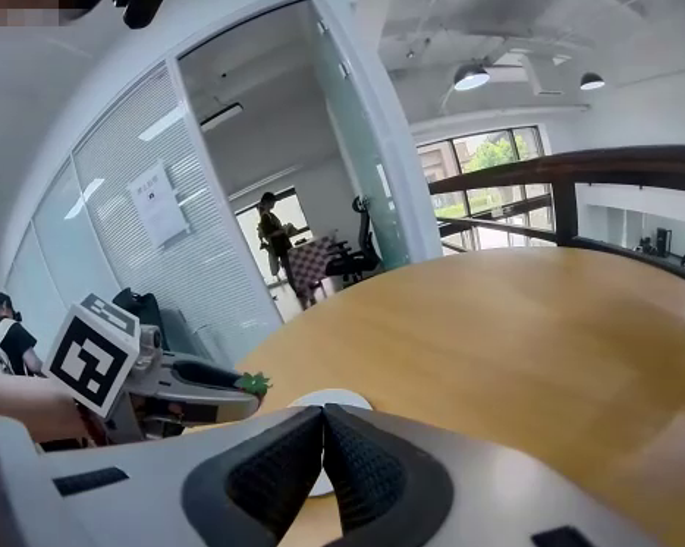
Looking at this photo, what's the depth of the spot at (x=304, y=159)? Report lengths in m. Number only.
3.50
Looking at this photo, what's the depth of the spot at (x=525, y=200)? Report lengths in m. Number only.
4.14
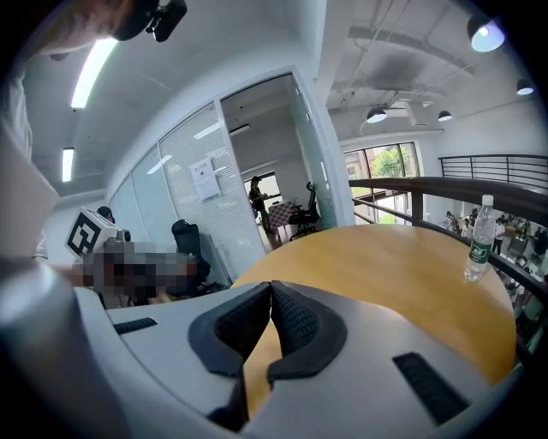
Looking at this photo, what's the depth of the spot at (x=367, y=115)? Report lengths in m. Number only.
2.14
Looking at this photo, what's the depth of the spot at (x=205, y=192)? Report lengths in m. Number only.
1.44
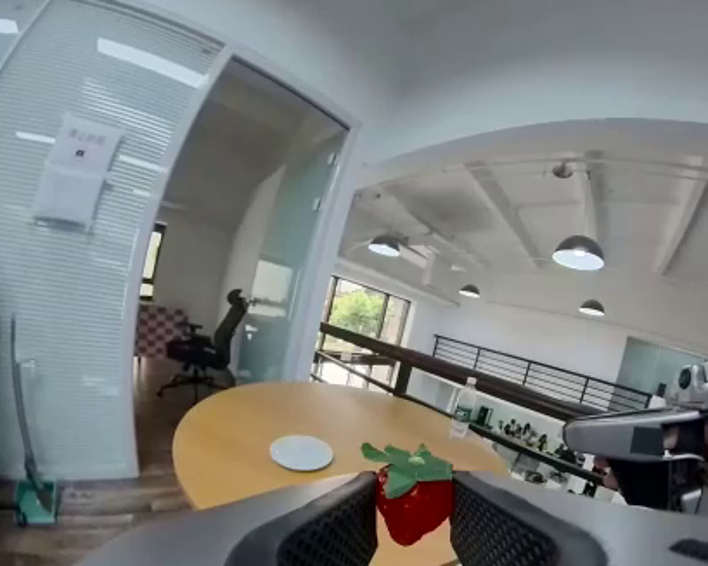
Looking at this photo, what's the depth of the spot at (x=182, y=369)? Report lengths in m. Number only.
2.26
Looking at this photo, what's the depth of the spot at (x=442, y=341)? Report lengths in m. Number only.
6.93
